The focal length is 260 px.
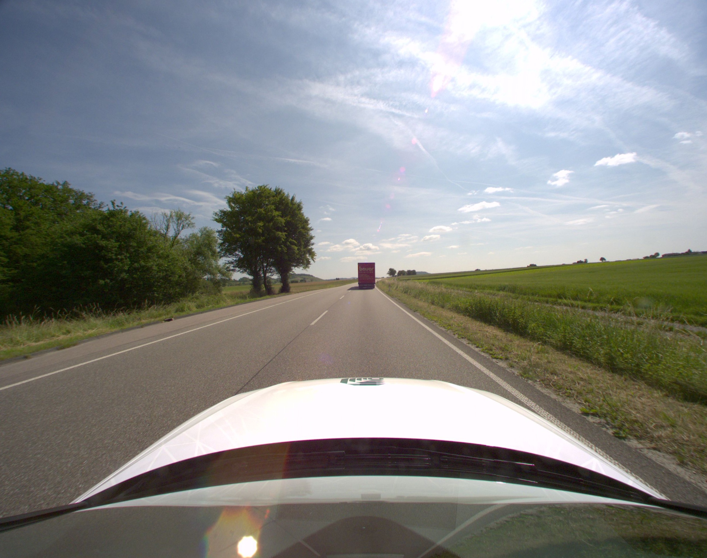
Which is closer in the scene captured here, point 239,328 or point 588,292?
point 239,328

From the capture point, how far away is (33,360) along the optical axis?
605 centimetres

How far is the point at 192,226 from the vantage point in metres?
36.5

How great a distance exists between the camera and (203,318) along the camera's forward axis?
11941mm

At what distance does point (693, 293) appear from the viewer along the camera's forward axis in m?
11.1

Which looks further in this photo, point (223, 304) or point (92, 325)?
point (223, 304)

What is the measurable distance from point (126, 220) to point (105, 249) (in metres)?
3.08

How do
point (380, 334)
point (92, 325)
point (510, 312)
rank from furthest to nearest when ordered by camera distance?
point (92, 325) → point (510, 312) → point (380, 334)

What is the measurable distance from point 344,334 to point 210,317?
26.9ft

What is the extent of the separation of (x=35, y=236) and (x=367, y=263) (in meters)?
39.8

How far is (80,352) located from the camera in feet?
20.8

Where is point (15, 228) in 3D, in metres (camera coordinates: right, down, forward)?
(-41.61, -5.88, 32.09)

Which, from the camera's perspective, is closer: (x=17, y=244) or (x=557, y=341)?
(x=557, y=341)

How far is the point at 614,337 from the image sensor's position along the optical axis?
192 inches

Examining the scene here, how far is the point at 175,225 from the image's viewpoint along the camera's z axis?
36352 millimetres

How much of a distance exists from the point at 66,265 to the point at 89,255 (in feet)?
8.64

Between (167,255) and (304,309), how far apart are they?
2175 centimetres

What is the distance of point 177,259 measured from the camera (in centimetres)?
2836

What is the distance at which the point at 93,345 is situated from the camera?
23.7 ft

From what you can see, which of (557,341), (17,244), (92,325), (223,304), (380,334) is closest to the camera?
(557,341)

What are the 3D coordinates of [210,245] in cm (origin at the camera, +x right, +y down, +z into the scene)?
(-2101, -444, 3766)

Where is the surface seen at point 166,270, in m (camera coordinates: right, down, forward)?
(-19.36, -0.66, 26.67)

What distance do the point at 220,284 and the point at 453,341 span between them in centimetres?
4193
